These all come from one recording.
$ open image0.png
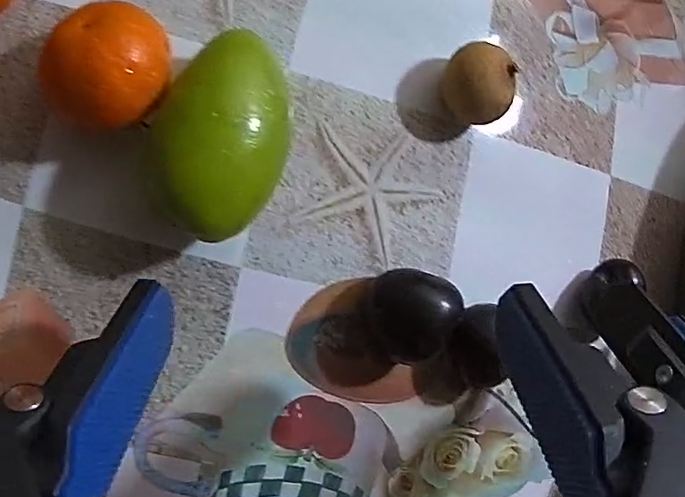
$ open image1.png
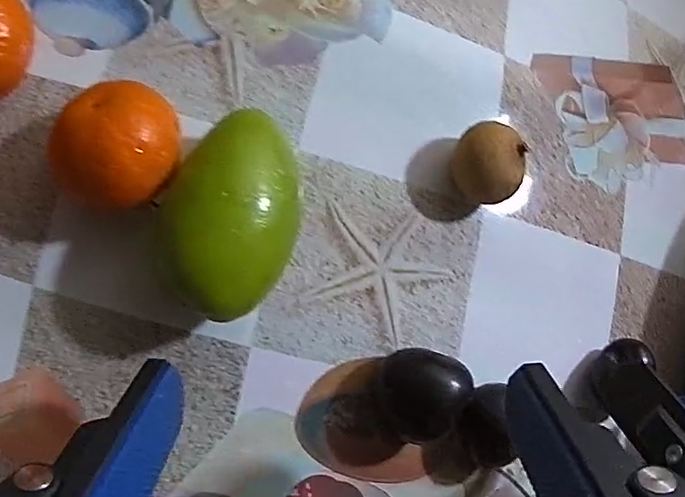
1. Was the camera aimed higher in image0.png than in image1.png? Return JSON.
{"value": "no"}
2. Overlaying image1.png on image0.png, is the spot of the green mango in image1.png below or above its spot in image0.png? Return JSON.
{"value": "below"}
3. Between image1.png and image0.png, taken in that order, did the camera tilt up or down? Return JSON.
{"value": "down"}
